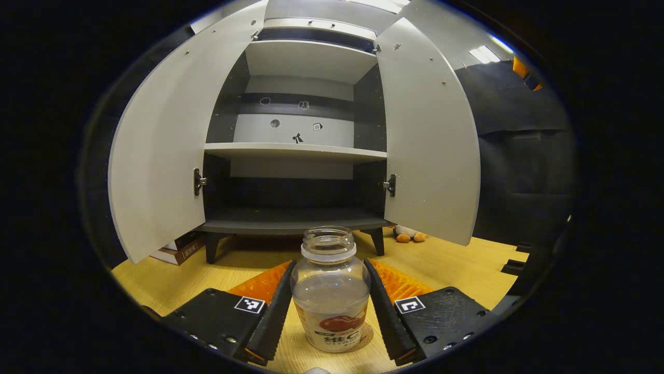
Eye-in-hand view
Quick one: depth of the grey cabinet @ (x=295, y=151) (m)? -> About 0.356m.
From the camera's point of view, is the spot at (x=406, y=295) more than 0.06m away? Reply YES or NO. -> YES
The spot at (x=428, y=251) to the grey cabinet @ (x=295, y=151), how far (m)? -> Somewhere around 0.517m.
Work out whether the spot at (x=314, y=266) or the spot at (x=391, y=295) is the more distant one. -> The farther one is the spot at (x=314, y=266).
The spot at (x=428, y=251) and the spot at (x=279, y=232): which of them is farther from the lens? -> The spot at (x=428, y=251), it's more distant.
Depth to the spot at (x=337, y=120), please. Use m. -> 0.626m or so.
the camera and the spot at (x=241, y=173) more than 1m apart? Reply YES or NO. -> NO
Distance of the spot at (x=406, y=295) relative to the spot at (x=391, y=295) (m)? -> approx 0.010m
